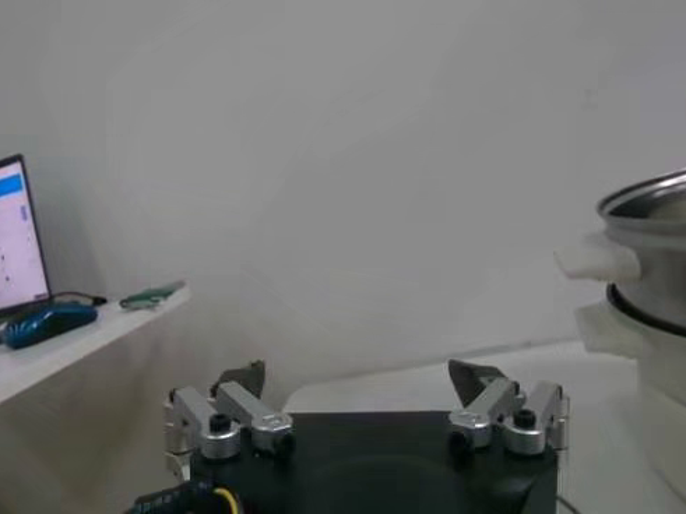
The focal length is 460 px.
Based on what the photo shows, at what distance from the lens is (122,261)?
2.573ft

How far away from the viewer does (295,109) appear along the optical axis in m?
0.67

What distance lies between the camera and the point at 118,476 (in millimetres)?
876

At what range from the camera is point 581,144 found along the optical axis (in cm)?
60.2

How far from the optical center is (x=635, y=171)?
1.954 feet

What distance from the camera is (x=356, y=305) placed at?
2.337ft

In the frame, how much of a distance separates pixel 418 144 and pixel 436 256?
0.16m

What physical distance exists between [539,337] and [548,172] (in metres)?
0.23

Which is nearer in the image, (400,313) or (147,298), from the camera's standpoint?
(147,298)

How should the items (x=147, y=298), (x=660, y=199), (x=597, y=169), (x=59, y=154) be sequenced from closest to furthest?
(x=660, y=199) < (x=147, y=298) < (x=597, y=169) < (x=59, y=154)

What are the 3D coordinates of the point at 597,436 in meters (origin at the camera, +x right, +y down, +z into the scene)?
(0.244, 0.172, 0.439)

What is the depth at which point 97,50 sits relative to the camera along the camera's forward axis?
721 mm

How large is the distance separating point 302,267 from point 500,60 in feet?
1.31

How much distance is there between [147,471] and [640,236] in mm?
901

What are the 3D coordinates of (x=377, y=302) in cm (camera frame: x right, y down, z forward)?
(5.3, 7.0, 70.5)

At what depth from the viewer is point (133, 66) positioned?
0.71 metres

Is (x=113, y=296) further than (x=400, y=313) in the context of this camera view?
Yes

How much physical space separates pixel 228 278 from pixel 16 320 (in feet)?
1.01

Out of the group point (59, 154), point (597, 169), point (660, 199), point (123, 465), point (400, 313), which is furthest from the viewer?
point (123, 465)

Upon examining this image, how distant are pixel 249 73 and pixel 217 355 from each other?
0.46 metres

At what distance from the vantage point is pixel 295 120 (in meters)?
0.68

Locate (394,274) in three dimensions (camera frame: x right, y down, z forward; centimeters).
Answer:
(7.7, 2.6, 69.1)

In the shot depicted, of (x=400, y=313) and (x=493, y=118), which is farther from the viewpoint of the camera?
(x=400, y=313)
